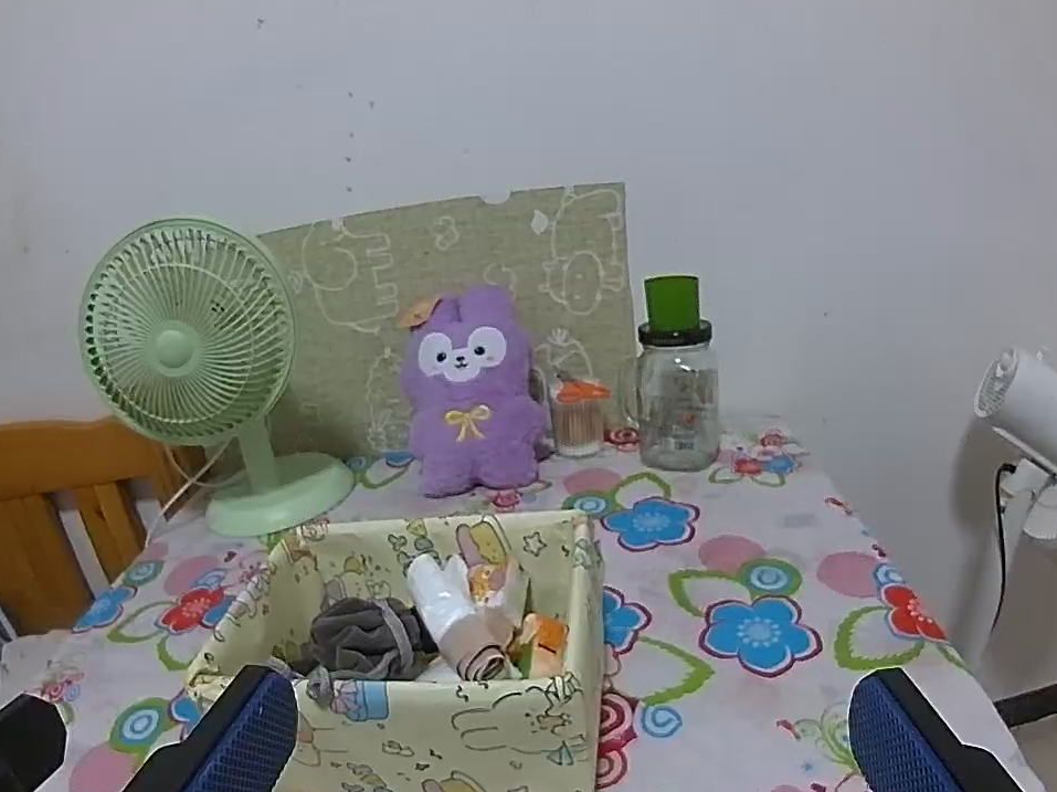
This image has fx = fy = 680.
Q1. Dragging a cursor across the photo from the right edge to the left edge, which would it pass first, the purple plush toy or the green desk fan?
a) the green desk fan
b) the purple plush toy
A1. b)

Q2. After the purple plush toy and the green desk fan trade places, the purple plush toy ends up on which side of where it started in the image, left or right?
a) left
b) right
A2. a)

